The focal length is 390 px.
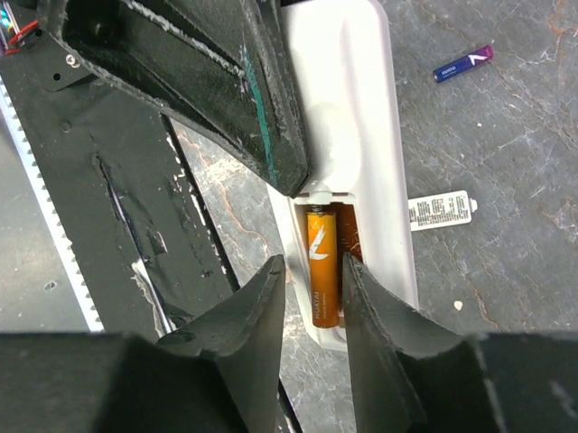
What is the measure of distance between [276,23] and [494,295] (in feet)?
0.860

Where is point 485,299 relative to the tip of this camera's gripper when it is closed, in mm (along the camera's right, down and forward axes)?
(138, 45, 133)

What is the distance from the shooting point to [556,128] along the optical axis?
0.894 feet

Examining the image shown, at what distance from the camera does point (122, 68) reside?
0.120 metres

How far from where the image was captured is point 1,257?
13.70 inches

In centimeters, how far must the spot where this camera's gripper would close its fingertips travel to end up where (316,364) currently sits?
18.5

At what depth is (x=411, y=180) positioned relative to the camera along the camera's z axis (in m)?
0.291

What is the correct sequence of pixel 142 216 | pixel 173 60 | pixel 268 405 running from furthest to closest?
pixel 142 216, pixel 173 60, pixel 268 405

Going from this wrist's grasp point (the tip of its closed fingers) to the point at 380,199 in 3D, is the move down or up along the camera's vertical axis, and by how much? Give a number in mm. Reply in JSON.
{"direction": "up", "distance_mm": 23}

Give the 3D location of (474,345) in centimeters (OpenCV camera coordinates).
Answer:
(1.6, 1.1, 3.2)

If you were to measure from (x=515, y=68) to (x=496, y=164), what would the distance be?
0.073 metres

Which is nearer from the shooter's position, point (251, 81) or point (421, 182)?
point (251, 81)

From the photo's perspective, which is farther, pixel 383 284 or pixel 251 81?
pixel 383 284

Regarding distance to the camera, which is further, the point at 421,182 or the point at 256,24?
the point at 421,182

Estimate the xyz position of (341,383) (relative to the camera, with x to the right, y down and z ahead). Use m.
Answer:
(0.042, 0.131, 0.302)

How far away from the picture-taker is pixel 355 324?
0.098 m

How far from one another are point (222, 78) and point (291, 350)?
24.4 centimetres

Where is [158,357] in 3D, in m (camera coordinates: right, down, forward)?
(-0.013, 0.014, 0.040)

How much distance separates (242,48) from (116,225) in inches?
10.34

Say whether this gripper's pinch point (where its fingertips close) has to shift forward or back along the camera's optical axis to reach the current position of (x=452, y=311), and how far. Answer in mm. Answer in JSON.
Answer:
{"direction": "forward", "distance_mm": 138}

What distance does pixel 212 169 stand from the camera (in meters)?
0.319

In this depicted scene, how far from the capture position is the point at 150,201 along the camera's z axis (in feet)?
1.072

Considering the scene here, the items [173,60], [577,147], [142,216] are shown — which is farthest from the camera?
[142,216]

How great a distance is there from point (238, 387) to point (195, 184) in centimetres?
27.4

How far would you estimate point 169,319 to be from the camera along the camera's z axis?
1.058ft

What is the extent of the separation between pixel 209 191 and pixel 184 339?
0.834 feet

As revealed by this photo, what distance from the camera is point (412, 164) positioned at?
11.47 inches
